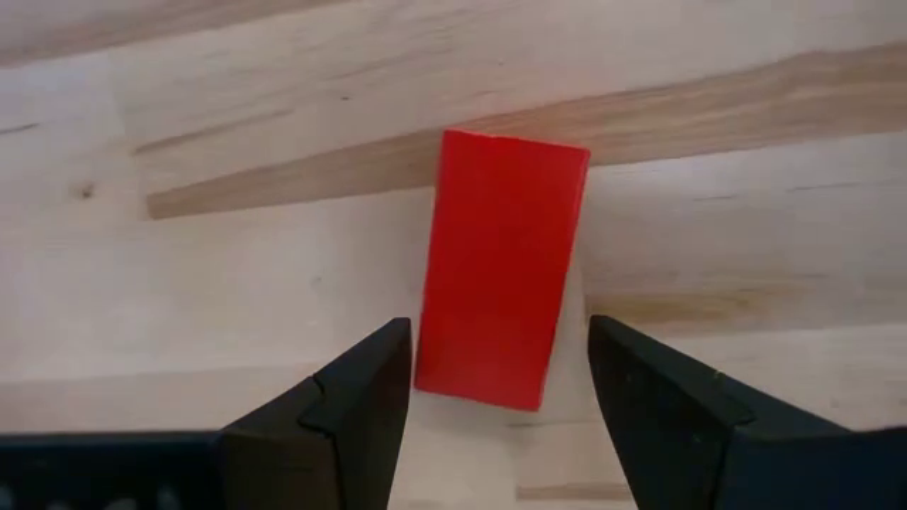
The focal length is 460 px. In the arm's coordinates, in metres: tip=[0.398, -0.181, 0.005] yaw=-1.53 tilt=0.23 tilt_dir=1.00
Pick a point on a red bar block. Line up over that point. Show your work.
Red bar block: at (499, 267)
Going straight down, the gripper lands at: (506, 334)
Gap right in the picture ≈ -0.001 m
Gap up in the picture ≈ 0.018 m
Picture right, in the arm's axes = (cos(yaw), sin(yaw)) = (cos(-1.53), sin(-1.53)) = (0.041, -0.999)
Picture up, in the arm's axes = (-sin(yaw), cos(yaw)) = (0.999, 0.041)
Move = gap right × picture right + gap up × picture up = -0.001 × (0.041, -0.999) + 0.018 × (0.999, 0.041) = (0.018, 0.002) m
Target = tip + move = (0.398, -0.181) + (0.018, 0.002) = (0.416, -0.179) m
Length of the move = √(0.018² + 0.002²) = 0.018 m
Lined up before moving (within 0.02 m)? 0.018 < 0.02, so yes
